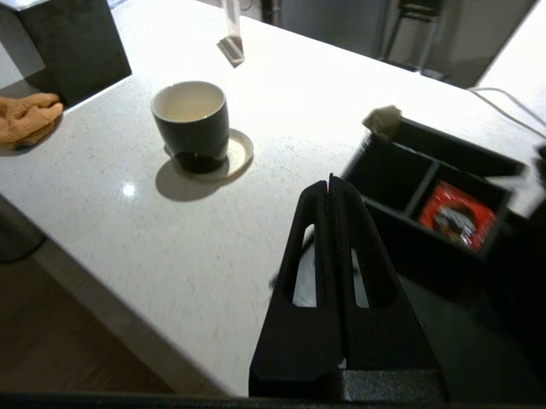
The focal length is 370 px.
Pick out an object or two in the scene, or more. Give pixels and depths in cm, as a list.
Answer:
- tea bag [383,120]: 39.8 cm

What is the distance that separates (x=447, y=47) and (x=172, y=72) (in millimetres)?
1375

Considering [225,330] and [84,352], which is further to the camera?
[84,352]

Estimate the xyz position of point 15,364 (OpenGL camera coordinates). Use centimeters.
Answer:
(-73.6, -46.0, -108.9)

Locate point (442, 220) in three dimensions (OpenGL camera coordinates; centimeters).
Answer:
(17.8, -1.7, -36.8)

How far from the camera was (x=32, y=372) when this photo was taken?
106.5 centimetres

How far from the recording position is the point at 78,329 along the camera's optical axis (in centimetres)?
112.5

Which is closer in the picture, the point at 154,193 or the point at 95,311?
the point at 154,193

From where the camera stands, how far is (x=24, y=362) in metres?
1.09

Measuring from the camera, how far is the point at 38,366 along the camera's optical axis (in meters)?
1.07

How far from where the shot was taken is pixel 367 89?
61.5 cm

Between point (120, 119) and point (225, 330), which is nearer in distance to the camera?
point (225, 330)

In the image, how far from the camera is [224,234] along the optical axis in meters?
0.42

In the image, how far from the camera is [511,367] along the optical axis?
306 mm

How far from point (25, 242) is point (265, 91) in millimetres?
1112

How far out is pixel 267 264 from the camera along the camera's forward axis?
0.39 metres

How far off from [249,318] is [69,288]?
109.0 cm

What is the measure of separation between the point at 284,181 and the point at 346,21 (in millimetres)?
1551
